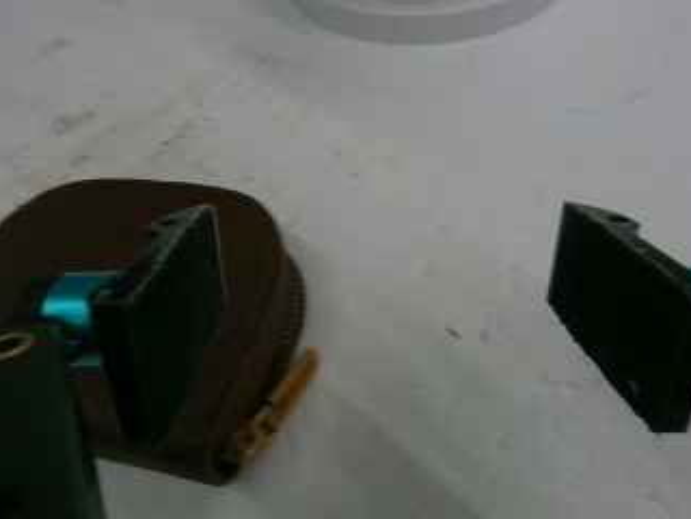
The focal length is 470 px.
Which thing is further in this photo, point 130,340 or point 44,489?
point 130,340

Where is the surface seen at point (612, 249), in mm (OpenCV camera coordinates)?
(51, -2, 88)

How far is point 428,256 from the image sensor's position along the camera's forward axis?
0.163m

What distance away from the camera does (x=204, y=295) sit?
0.099 m

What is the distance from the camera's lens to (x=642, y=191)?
167 millimetres

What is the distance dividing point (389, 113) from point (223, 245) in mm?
101

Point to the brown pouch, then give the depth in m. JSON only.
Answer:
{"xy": [96, 249], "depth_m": 0.154}

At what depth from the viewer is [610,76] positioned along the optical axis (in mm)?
200

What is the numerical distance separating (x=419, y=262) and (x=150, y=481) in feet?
0.350

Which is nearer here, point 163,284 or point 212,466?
point 163,284

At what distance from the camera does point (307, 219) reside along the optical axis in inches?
7.02

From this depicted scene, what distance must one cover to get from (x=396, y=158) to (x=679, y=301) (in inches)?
5.13

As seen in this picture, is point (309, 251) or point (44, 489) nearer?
point (44, 489)

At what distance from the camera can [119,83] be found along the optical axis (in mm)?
241

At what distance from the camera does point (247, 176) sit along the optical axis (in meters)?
0.195

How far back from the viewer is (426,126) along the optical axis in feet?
0.648

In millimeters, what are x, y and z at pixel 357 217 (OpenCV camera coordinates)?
(4, -16, 176)

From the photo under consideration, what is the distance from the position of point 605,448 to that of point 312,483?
80 mm
